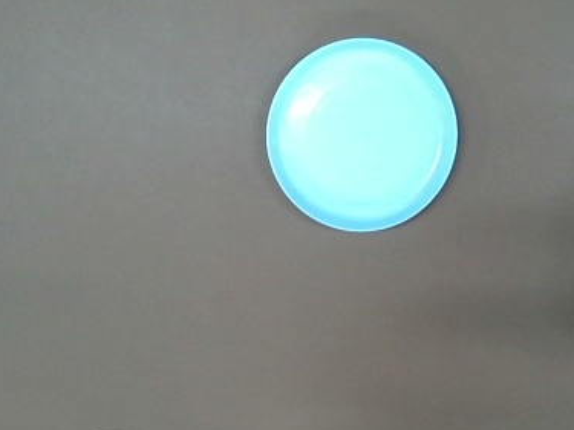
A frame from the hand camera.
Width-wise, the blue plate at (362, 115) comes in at 18.5 cm.
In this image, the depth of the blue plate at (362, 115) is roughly 58.4 cm.
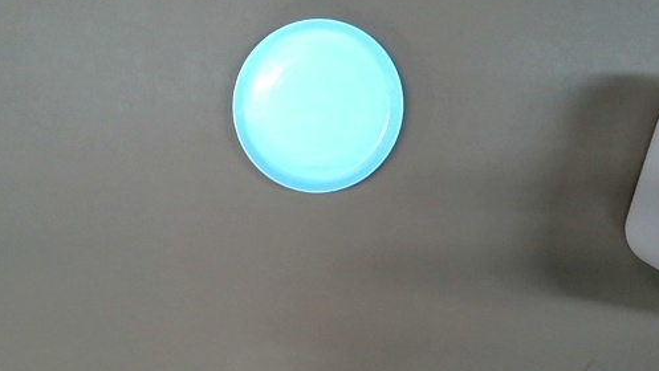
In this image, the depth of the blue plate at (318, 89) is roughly 56.5 cm.
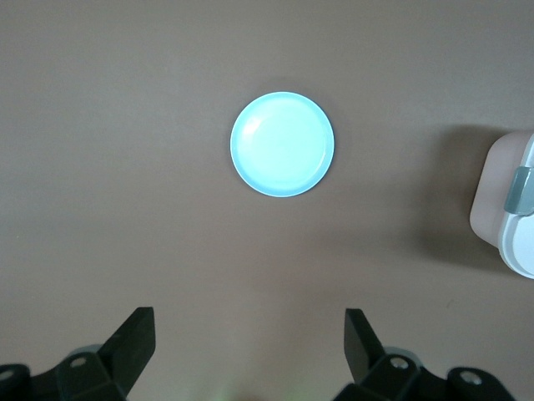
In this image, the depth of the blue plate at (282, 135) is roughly 58.7 cm.
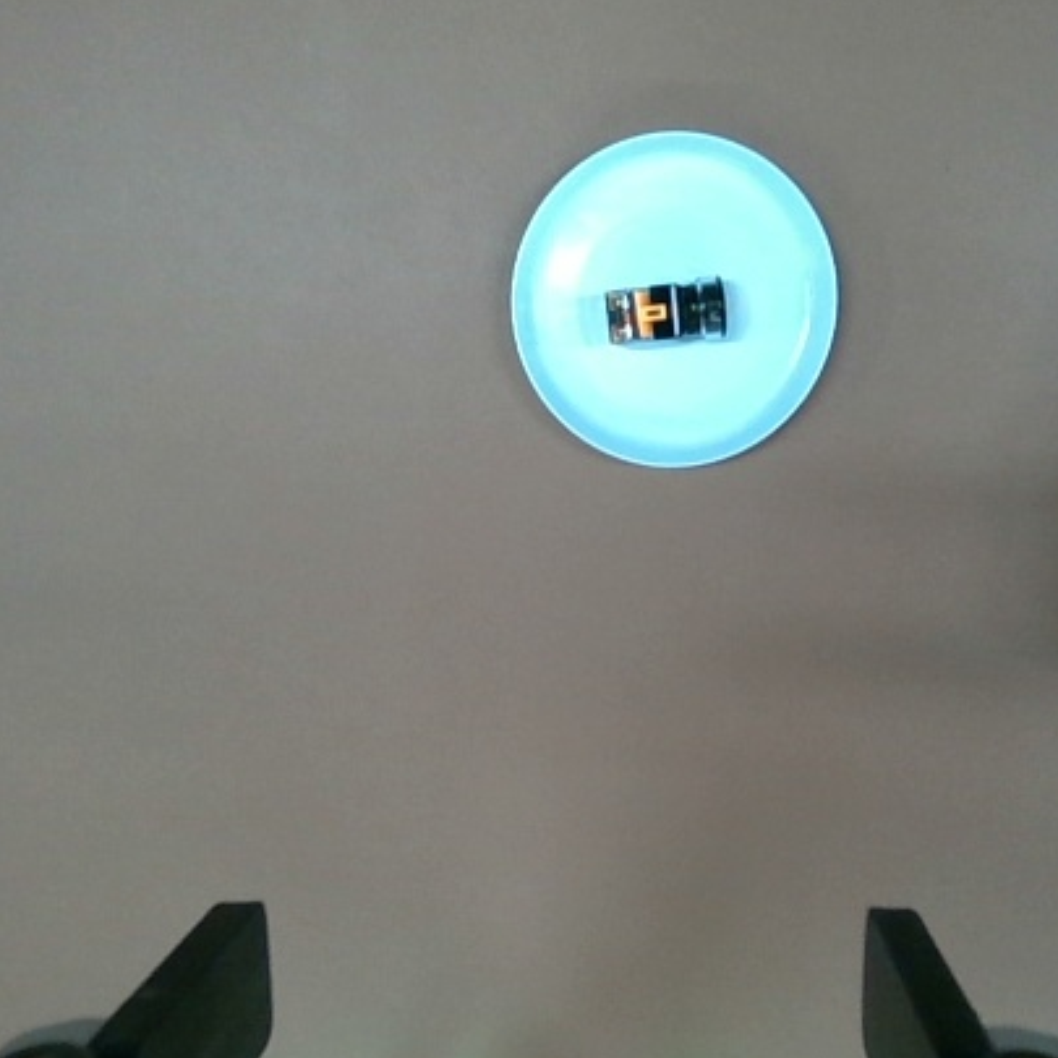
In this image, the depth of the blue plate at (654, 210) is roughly 57.6 cm.
